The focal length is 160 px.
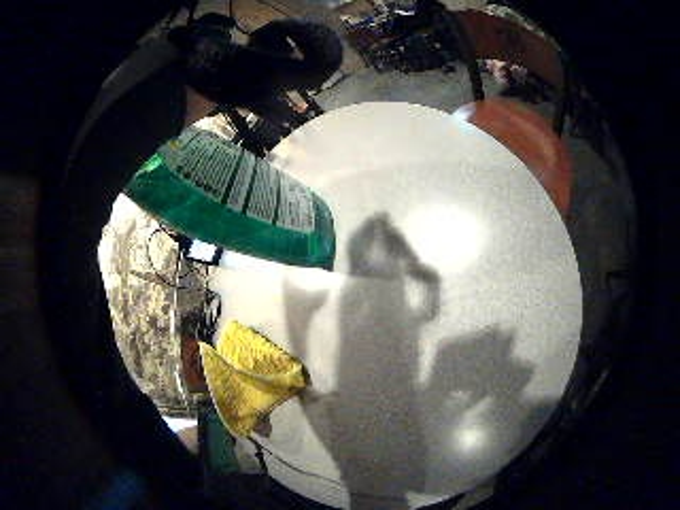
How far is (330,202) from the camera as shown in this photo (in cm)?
14.5

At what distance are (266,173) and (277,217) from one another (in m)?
0.03

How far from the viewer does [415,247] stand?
0.09 metres

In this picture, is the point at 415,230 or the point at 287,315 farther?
the point at 287,315

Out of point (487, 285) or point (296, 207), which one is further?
point (296, 207)

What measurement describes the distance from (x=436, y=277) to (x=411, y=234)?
3.0 cm

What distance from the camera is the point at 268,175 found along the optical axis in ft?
0.29

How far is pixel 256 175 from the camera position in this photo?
7.9cm

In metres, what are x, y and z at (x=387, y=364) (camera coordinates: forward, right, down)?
(0.080, 0.025, 0.071)

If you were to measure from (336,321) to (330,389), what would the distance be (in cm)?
5.7

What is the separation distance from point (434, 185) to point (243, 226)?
115 mm

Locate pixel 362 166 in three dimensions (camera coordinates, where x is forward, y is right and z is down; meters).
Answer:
(0.134, 0.015, -0.071)

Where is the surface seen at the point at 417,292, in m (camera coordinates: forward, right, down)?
(0.083, 0.040, 0.026)

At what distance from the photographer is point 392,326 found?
8.6 centimetres

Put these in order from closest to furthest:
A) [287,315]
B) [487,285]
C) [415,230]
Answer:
[487,285] < [415,230] < [287,315]

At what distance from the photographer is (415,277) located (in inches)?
3.39

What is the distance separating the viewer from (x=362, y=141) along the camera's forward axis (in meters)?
0.14

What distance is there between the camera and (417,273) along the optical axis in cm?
8.6

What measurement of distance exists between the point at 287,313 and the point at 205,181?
5.05 inches

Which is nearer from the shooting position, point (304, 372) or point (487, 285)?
point (487, 285)

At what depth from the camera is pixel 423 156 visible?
0.10 meters

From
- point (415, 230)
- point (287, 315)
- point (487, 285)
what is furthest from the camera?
point (287, 315)

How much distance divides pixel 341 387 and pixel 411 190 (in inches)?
5.84
